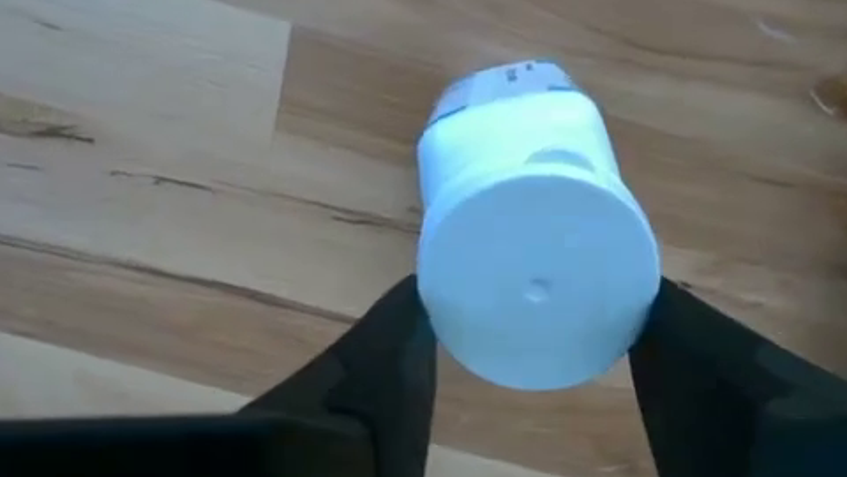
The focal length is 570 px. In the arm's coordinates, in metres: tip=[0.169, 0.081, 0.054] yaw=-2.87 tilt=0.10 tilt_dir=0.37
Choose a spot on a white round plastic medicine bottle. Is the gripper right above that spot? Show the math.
White round plastic medicine bottle: pixel (537, 253)
Where the gripper would land: (533, 297)
Gap right in the picture ≈ 0.000 m
Gap up in the picture ≈ 0.016 m
Picture right, in the arm's axes = (cos(yaw), sin(yaw)) = (cos(-2.87), sin(-2.87)) = (-0.963, -0.268)
Picture up, in the arm's axes = (-sin(yaw), cos(yaw)) = (0.268, -0.963)
Move = gap right × picture right + gap up × picture up = 0.000 × (-0.963, -0.268) + 0.016 × (0.268, -0.963) = (0.004, -0.015) m
New position = tip + move = (0.169, 0.081) + (0.004, -0.015) = (0.173, 0.066) m
Distance to move = √(0.004² + (-0.015)²) = 0.016 m
Lined up (within 0.02 m)? 0.016 < 0.02, so yes
